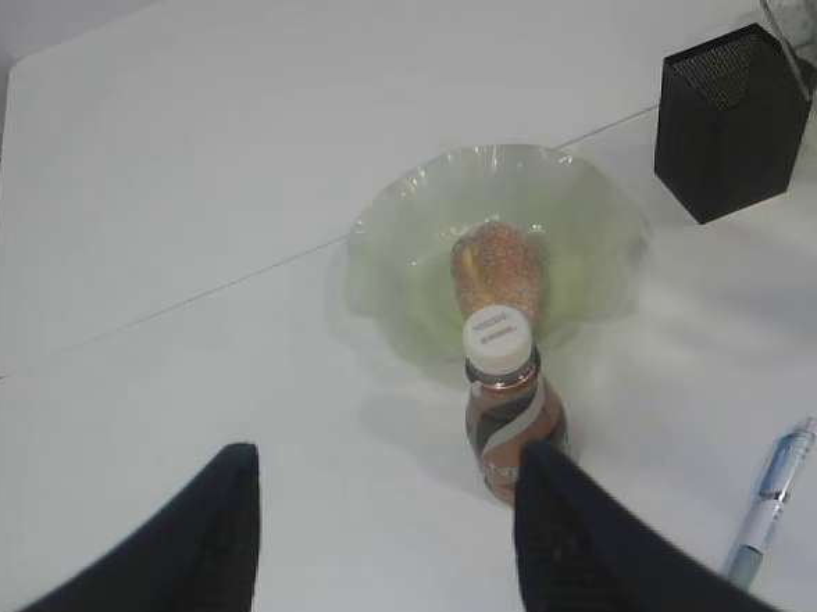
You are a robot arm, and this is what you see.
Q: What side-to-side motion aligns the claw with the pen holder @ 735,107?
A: Right by 22.8 centimetres.
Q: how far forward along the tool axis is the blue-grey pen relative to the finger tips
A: 24.9 centimetres.
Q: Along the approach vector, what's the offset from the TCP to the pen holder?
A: 36.1 centimetres.
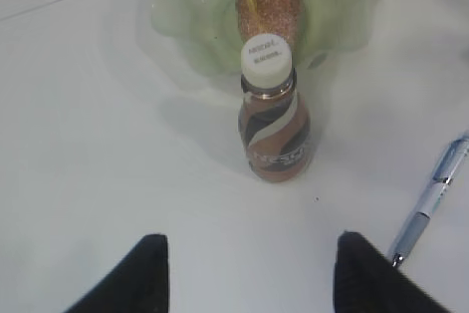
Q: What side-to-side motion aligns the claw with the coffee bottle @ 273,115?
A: Right by 1.8 centimetres.
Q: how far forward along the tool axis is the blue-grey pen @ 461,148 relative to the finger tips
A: 29.5 centimetres.
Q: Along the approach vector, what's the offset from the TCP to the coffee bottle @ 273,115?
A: 22.1 centimetres.
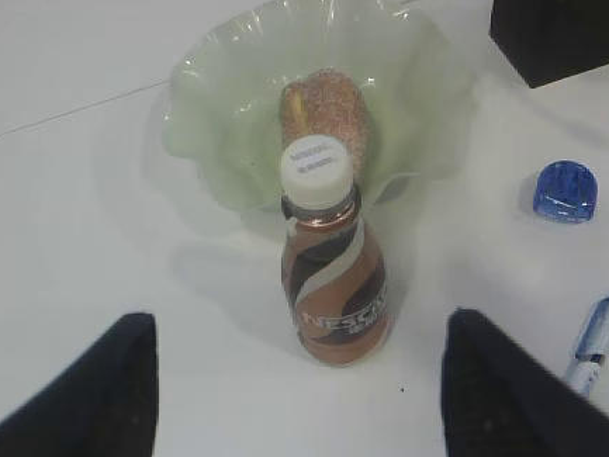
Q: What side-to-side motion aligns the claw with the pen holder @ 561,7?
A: Right by 18.0 centimetres.
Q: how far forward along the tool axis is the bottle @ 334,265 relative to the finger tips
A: 19.5 centimetres.
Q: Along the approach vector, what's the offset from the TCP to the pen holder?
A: 37.9 centimetres.
